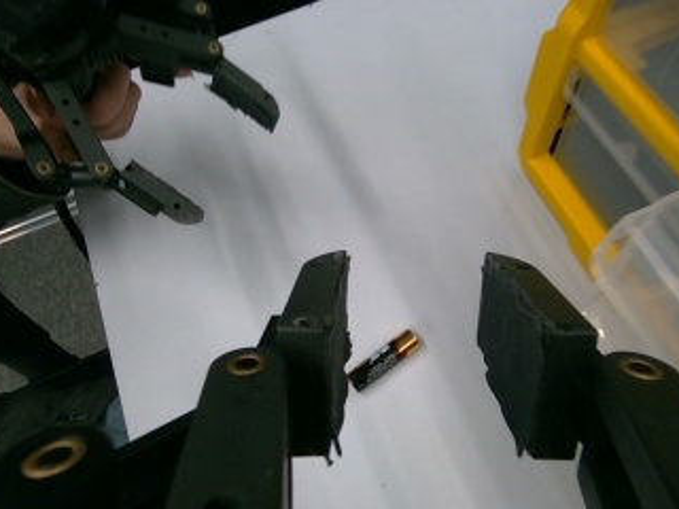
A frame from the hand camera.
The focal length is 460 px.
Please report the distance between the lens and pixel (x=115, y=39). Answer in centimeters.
23.1 cm
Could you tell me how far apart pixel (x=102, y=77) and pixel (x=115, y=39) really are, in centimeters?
3.7 cm
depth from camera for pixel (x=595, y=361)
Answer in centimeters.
6.7 cm
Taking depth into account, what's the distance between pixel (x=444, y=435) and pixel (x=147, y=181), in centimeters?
21.2 cm
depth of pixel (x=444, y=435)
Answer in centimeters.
26.8 cm
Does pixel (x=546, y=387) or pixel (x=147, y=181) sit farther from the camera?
pixel (x=147, y=181)
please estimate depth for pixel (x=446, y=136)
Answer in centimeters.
36.1 cm
